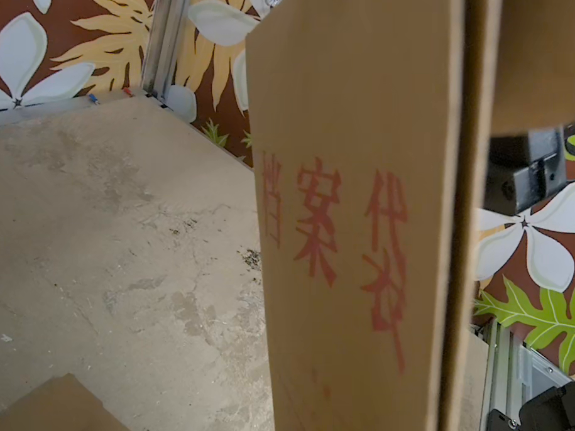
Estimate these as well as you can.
Find the distance between the point at x=203, y=207 and the camera.
[A] 66 cm [B] 21 cm [C] 37 cm [D] 115 cm
A
Which is nearer to the camera, would you say: the point at x=232, y=201 or the point at x=63, y=300?
[A] the point at x=63, y=300 [B] the point at x=232, y=201
A
What distance is there between the point at x=115, y=372 and the point at x=131, y=414?
[A] 7 cm [B] 4 cm
B
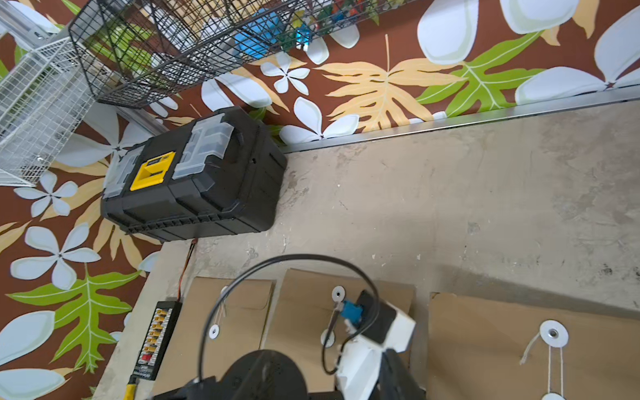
Find the distance between the point at x=13, y=244 and the camera.
[A] 110 cm [B] 212 cm [C] 57 cm
C
Which is nearer to the camera, would you say: the point at x=324, y=131 or the point at x=352, y=384?
[A] the point at x=324, y=131 [B] the point at x=352, y=384
B
What distance is there between the point at x=265, y=213 and the point at x=352, y=384?
[A] 38 cm [B] 79 cm
A
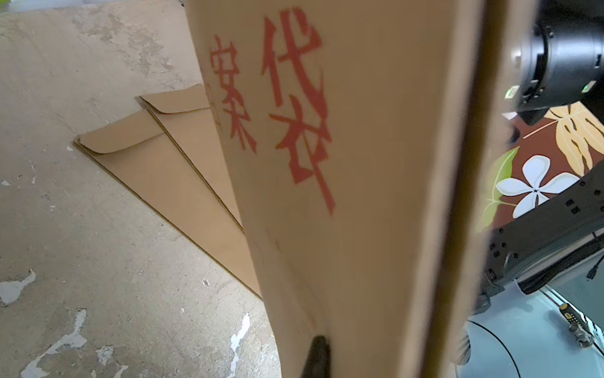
Find the distance between the point at x=15, y=289 and the camera.
[A] 66 cm [B] 34 cm
B
Which is nearer to the camera, would you say: the point at x=204, y=169 or the point at x=39, y=207?
[A] the point at x=39, y=207 [B] the point at x=204, y=169
A
What distance is there between the point at x=15, y=289 and the point at x=556, y=55?
[A] 45 cm [B] 96 cm
A
